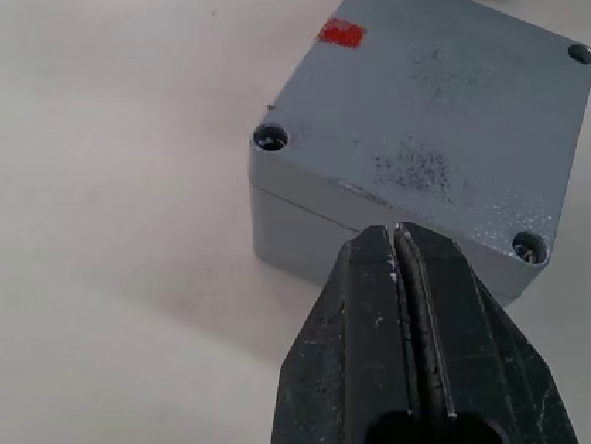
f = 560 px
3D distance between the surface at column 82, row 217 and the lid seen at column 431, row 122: 10.1 centimetres
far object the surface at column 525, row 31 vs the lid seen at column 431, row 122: the surface at column 525, row 31
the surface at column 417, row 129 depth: 12.6 centimetres
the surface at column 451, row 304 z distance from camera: 6.8 centimetres
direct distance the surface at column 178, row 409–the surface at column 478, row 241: 8.2 centimetres
